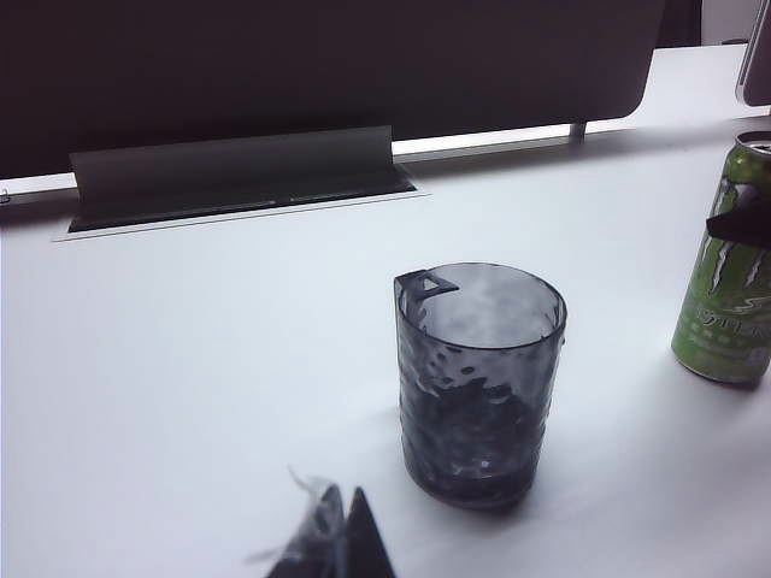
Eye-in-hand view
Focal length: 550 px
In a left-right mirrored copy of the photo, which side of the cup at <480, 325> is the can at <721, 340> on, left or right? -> left
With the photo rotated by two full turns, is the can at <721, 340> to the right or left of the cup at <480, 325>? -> right
